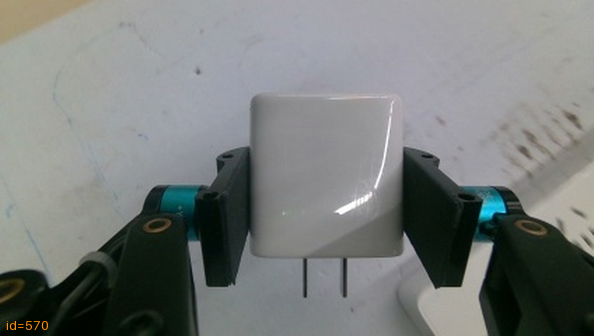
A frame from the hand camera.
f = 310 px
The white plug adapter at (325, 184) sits 10 centimetres from the camera.
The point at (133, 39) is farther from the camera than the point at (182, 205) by 14 centimetres.
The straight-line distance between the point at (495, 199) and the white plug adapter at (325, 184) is 5 centimetres.
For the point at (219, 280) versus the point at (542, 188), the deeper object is the point at (542, 188).
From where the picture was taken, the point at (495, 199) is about 8 centimetres away.
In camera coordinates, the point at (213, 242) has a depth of 8 centimetres.
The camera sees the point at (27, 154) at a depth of 20 centimetres.
